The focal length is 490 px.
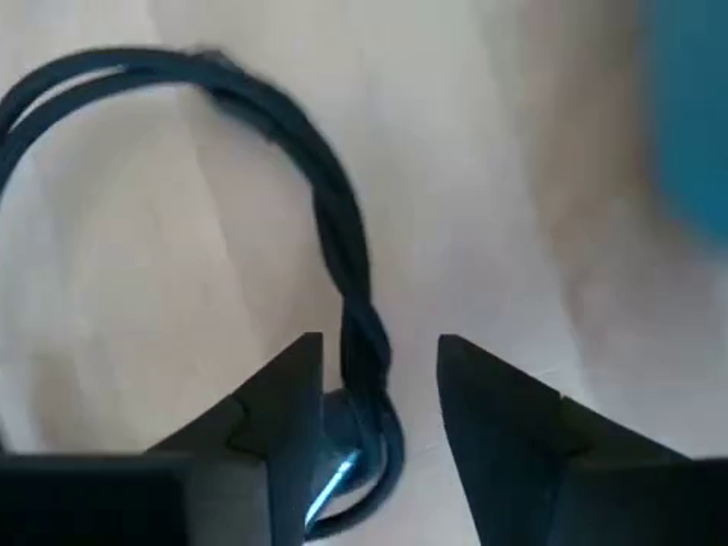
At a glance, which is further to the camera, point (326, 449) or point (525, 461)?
point (326, 449)

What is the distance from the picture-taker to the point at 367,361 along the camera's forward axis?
0.136 meters

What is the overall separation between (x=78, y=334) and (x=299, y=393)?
0.342 ft

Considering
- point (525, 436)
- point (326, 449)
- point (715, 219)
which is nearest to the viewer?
point (525, 436)

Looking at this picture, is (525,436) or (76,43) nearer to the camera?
(525,436)

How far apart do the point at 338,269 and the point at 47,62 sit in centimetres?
10.4

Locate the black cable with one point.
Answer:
[338,231]

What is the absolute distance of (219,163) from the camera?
0.479ft

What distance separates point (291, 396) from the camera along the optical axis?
2.89 inches

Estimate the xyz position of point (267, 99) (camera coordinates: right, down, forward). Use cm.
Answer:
(-2.6, -4.7, 13.3)

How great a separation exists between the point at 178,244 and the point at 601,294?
131 mm

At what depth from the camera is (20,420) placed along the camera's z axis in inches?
5.73

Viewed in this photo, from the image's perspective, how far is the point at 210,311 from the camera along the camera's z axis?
0.486 ft

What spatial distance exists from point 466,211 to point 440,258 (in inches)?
0.64

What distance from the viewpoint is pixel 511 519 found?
2.92 inches

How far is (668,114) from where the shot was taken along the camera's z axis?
0.152m

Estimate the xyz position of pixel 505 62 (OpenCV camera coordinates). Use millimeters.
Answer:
(43, -64, 151)

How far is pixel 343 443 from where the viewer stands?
5.31 inches
